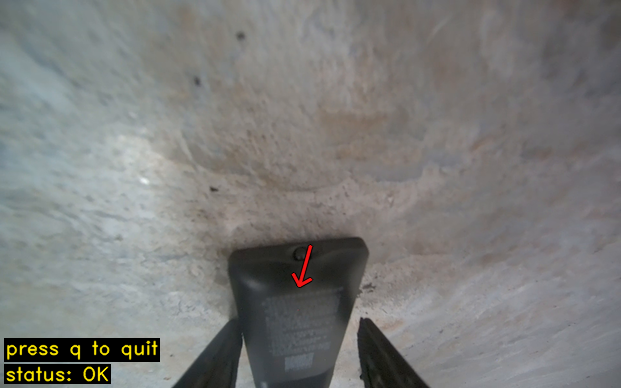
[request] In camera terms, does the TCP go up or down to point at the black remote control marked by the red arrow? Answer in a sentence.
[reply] To aim directly at the black remote control marked by the red arrow, the end effector must shift, in its own camera frame, up.
